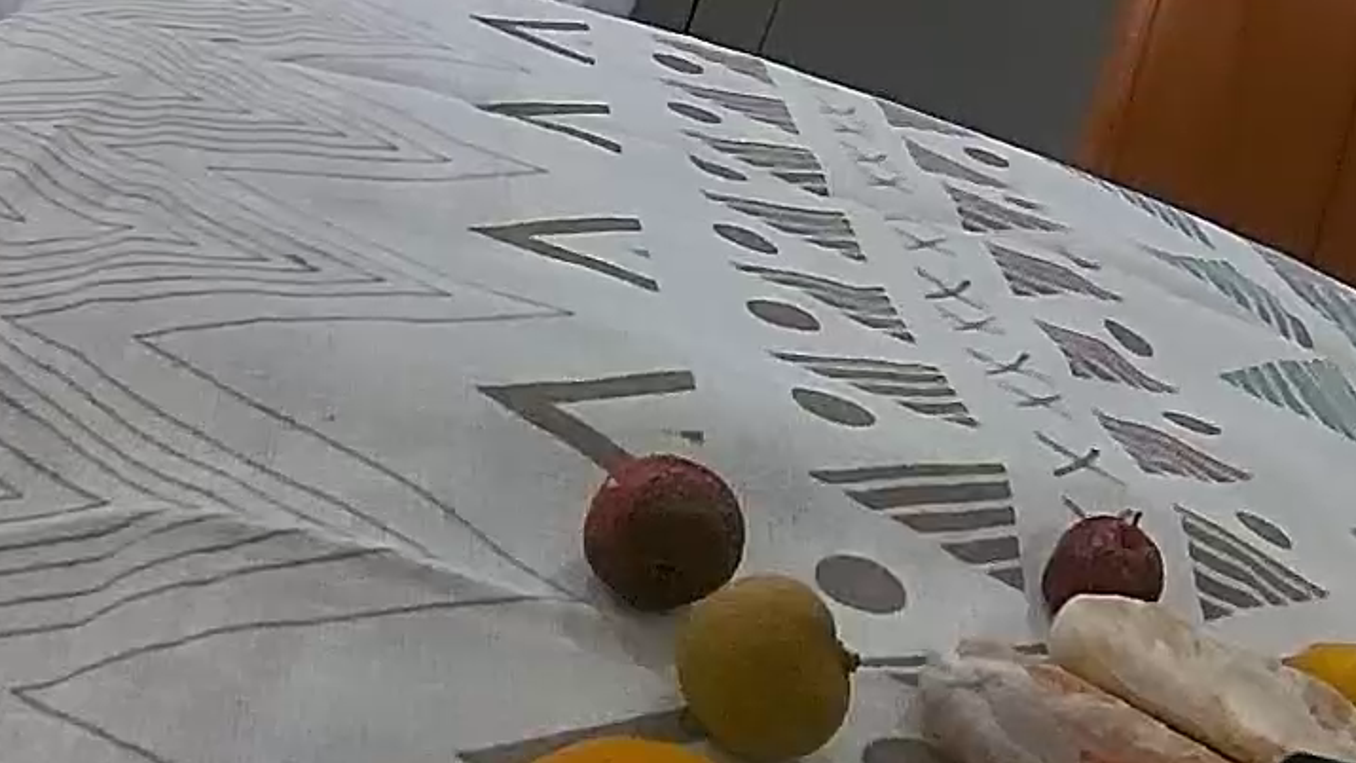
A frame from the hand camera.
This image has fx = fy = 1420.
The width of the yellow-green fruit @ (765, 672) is 25 millimeters.
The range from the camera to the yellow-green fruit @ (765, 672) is 209 millimeters.
